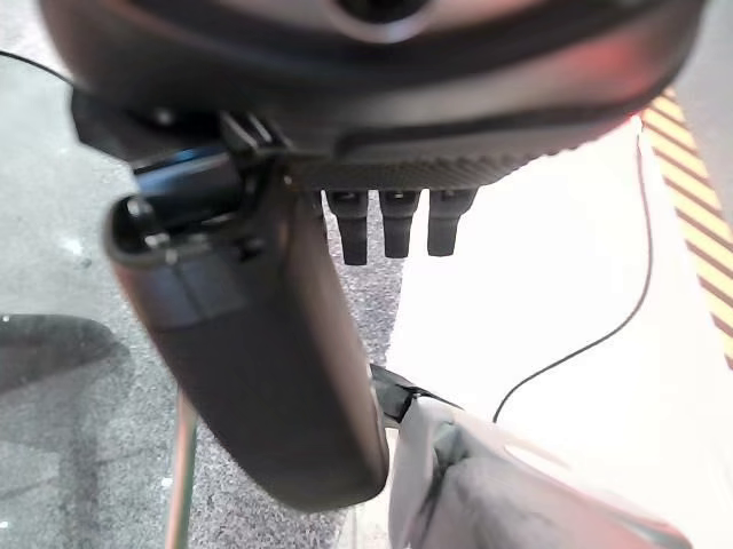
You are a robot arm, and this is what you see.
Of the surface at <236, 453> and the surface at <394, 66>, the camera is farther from the surface at <236, 453>.
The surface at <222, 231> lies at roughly 5cm from the camera.
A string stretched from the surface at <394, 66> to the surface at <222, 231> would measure 3cm.
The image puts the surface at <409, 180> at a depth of 7cm.
